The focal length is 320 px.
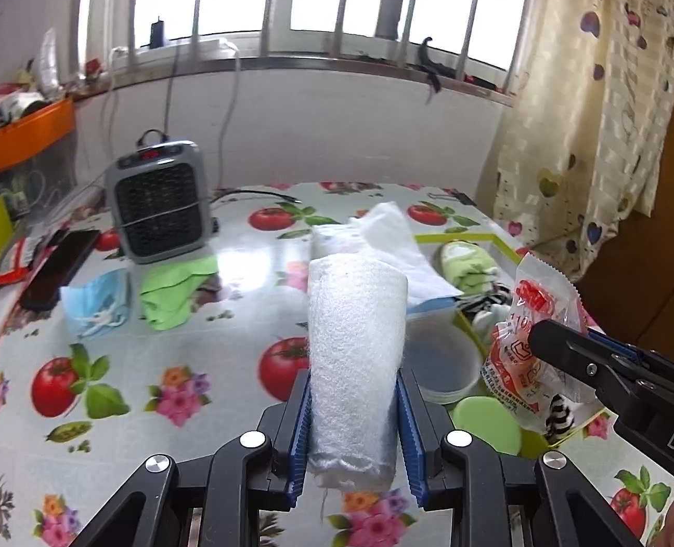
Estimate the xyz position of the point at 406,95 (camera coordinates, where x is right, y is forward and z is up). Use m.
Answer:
(0.141, 0.588, 0.376)

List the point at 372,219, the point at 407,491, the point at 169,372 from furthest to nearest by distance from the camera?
the point at 372,219, the point at 169,372, the point at 407,491

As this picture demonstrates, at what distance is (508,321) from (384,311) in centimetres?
6.9

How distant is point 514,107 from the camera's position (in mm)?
581

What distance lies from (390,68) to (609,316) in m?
0.999

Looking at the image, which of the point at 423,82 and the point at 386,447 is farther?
the point at 423,82

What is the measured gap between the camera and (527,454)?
0.190 meters

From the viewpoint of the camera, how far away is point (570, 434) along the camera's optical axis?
185mm

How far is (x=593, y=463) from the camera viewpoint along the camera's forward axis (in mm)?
182

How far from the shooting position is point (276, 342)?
27.3 centimetres

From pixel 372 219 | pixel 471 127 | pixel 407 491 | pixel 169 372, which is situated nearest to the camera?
pixel 407 491

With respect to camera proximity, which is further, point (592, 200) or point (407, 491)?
point (592, 200)

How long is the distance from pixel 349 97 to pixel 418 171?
239mm

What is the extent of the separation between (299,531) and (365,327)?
153mm

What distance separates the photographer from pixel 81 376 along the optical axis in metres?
0.212

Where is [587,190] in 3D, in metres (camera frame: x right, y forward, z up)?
(0.600, 0.581, 0.214)

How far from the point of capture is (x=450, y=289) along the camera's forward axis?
9.58 inches

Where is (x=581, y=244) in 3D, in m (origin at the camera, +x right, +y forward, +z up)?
(0.528, 0.548, 0.074)

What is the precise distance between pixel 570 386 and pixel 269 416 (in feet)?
0.433

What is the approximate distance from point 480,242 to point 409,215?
0.413 feet

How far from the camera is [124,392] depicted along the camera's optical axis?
0.211 meters

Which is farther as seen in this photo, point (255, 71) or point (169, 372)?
point (255, 71)

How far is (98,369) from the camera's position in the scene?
222 millimetres
